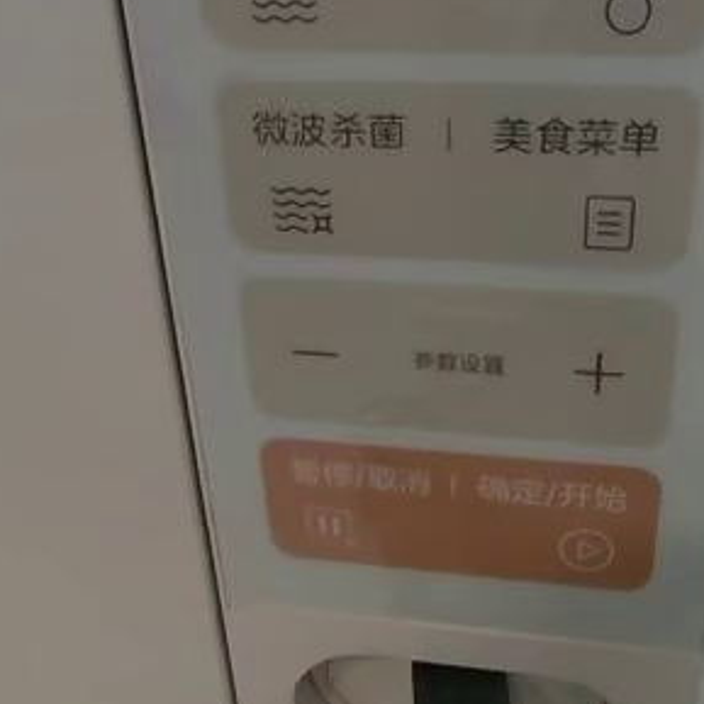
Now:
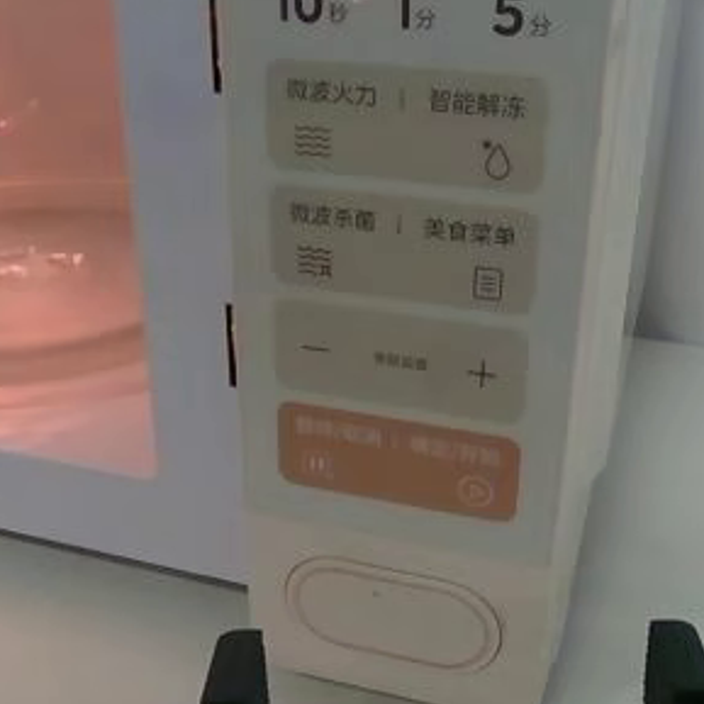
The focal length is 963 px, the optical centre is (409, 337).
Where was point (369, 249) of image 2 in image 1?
[397, 182]
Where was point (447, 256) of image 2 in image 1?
[536, 182]
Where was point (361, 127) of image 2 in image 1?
out of view
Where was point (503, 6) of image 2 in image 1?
out of view
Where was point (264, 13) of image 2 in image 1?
out of view
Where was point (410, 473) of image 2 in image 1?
[480, 531]
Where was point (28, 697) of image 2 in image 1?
out of view
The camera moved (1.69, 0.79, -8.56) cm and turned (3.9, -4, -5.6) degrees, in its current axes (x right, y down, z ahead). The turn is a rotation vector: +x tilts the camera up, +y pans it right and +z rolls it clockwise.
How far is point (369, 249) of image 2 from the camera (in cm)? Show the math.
Match in image 1: (397, 182)
Lens distortion: small
Corrected for the turn = (397, 182) rotated by (-3.9, 4, 5.6) degrees = (476, 251)
Shift in x = 476 - 369 = 107 px
Pixels from centre = 476 - 409 = 67 px
Depth = (focal length * move right - pixels from centre * move ahead) / shift = (963 * 1.69 - 67 * (-8.56)) / 107 = (1627.47 - (-573.52)) / 107 = 2200.99 / 107 = 20.6 cm
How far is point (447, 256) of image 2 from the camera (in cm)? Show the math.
Match in image 1: (536, 182)
Lens distortion: small
Corrected for the turn = (536, 182) rotated by (-3.9, 4, 5.6) degrees = (615, 263)
Shift in x = 615 - 447 = 168 px
Pixels from centre = 615 - 409 = 206 px
Depth = (focal length * move right - pixels from centre * move ahead) / shift = (963 * 1.69 - 206 * (-8.56)) / 168 = (1627.47 - (-1763.36)) / 168 = 3390.83 / 168 = 20.2 cm
